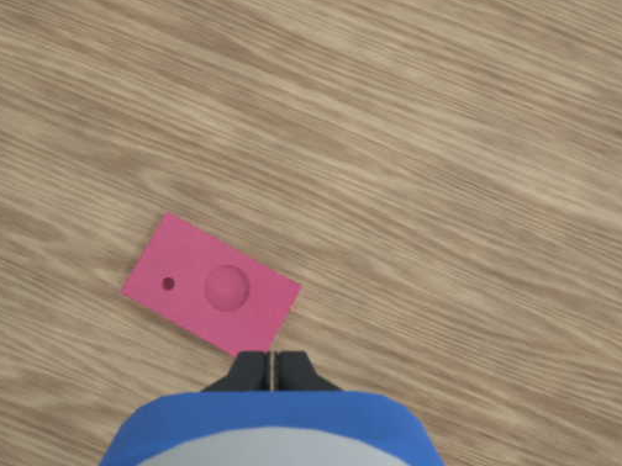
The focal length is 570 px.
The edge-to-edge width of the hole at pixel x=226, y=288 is 2.8 centimetres.
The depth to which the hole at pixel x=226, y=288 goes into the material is 0.5 centimetres.
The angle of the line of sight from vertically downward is 5 degrees.
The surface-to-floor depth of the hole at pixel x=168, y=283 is 0.8 centimetres.
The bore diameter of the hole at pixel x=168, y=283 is 0.8 centimetres.
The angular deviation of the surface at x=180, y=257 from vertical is 90 degrees.
